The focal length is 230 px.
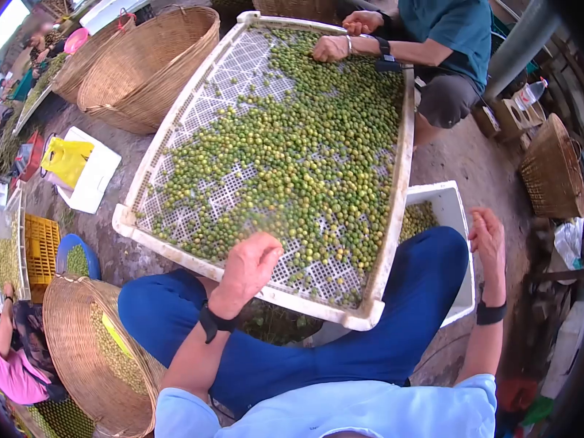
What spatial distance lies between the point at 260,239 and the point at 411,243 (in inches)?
11.05

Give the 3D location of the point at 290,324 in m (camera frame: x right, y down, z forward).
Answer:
(-0.001, 0.336, 0.659)

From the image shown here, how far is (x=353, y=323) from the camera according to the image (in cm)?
34.8

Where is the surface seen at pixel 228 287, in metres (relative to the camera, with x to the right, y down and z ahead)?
(-0.087, 0.094, 0.291)

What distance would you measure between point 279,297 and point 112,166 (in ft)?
2.969

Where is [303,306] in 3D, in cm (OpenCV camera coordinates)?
(2.1, 15.4, 37.6)

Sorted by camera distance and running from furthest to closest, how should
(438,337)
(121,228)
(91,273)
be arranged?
(438,337), (91,273), (121,228)

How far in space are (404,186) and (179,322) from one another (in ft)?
1.616

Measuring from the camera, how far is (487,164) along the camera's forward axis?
0.731 meters

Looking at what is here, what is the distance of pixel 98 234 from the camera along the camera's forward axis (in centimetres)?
70.4

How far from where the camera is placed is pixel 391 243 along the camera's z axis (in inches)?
15.55

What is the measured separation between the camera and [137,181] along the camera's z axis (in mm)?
416

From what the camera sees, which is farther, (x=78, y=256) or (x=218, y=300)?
(x=78, y=256)

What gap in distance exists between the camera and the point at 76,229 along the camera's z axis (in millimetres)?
689

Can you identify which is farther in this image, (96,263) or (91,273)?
(96,263)

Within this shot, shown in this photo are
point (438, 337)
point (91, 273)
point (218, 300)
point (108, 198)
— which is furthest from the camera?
point (108, 198)

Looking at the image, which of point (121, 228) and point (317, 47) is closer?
point (121, 228)

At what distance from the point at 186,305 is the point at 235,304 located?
0.151 m

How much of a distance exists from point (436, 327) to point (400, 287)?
0.123 metres

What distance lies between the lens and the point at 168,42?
2.152 ft

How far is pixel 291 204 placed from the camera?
0.441 m

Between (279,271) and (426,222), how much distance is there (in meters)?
0.572

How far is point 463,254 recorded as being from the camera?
341 millimetres
